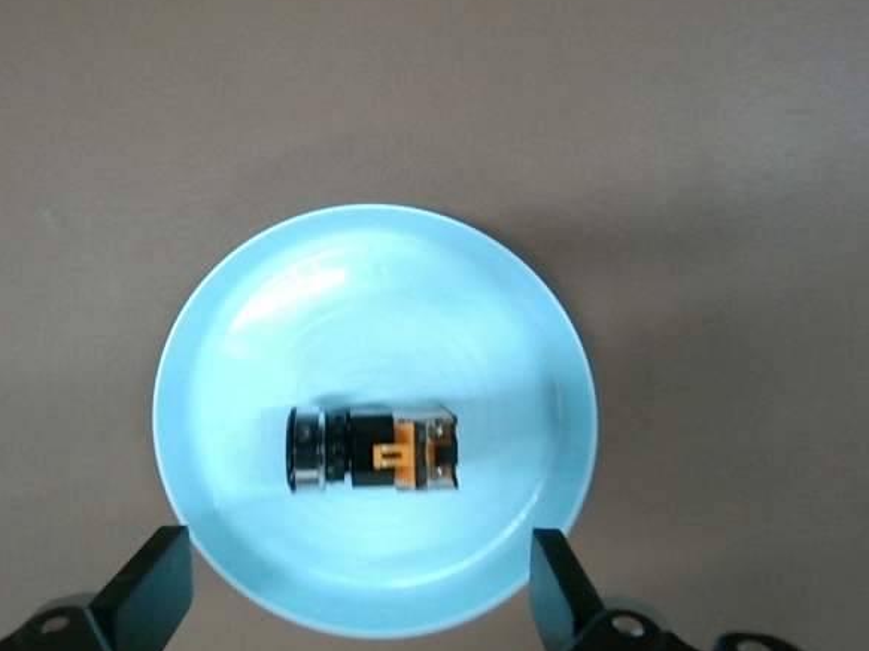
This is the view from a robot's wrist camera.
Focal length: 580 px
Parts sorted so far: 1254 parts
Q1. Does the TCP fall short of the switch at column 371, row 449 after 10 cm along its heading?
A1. No

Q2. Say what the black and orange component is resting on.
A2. It is resting on a light blue plate.

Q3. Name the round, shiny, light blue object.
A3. A plate

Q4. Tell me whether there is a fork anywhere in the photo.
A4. No, there is no fork in the photo.

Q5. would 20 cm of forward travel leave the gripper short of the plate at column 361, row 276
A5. No

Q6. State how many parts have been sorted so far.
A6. 1254 parts

